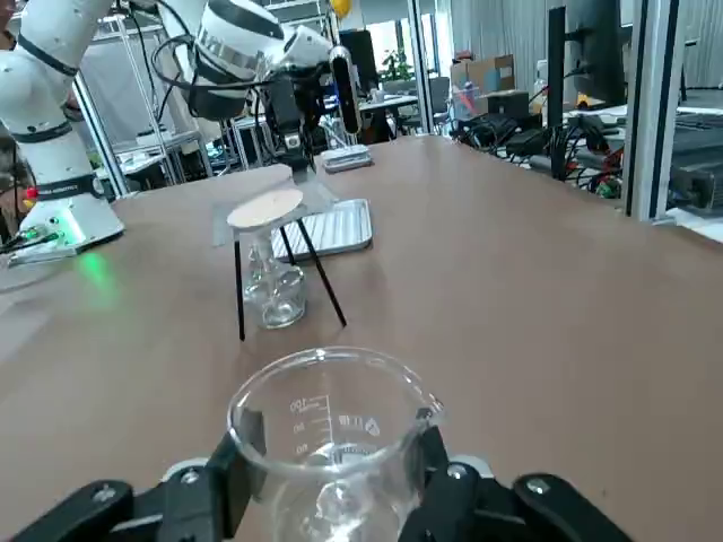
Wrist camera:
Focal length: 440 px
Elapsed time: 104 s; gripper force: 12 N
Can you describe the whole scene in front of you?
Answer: I'm looking across a brown table with a clear glass beaker held between my black gripper's fingers. Beyond it are a stand with dark legs and a pale round top, some clear glassware and a ridged, light-coloured tray. A white robot arm stands on the left, and the room behind has metal frames, tangled cables, boxes and a monitor.
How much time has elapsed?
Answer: 104 seconds have elapsed.
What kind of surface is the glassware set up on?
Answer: It is set up on a plain brown tabletop.
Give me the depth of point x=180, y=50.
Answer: Point x=180, y=50 lies at roughly 575 mm from the camera.
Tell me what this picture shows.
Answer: My black gripper is holding a clear glass beaker over a brown table, with a stand, more glassware and a white robot arm further back.
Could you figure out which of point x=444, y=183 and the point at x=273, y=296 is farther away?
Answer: Comparing how far point x=444, y=183 and the point at x=273, y=296 are from the camera, the farther is point x=444, y=183.
